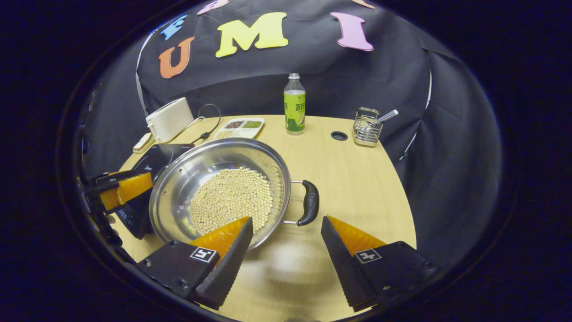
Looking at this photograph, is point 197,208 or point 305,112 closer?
point 197,208

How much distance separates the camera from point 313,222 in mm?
232

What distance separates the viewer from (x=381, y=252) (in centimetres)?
6.1

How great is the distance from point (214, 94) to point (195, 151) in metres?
0.522

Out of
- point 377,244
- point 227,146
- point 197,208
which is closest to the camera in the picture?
point 377,244

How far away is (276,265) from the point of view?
0.562 feet

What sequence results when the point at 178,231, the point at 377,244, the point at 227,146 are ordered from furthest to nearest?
the point at 227,146
the point at 178,231
the point at 377,244

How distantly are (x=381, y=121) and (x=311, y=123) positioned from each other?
26.4 cm

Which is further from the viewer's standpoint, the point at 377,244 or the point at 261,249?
the point at 261,249

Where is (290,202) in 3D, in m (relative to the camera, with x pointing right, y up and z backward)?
(0.006, -0.083, -0.269)

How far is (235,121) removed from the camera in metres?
0.527

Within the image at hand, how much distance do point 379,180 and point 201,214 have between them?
406 mm

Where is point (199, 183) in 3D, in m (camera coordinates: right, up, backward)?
(-0.207, -0.050, -0.291)

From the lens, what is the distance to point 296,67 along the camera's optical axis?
49.4cm

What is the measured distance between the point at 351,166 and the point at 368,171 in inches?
1.77

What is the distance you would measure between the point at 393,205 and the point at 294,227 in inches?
8.50

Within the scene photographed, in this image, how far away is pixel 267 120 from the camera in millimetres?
551

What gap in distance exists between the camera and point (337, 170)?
329mm

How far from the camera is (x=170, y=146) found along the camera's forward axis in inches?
13.87

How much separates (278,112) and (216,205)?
568mm

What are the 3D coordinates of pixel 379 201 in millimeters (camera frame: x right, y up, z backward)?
(193, -88, -249)

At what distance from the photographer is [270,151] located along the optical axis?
0.873 ft
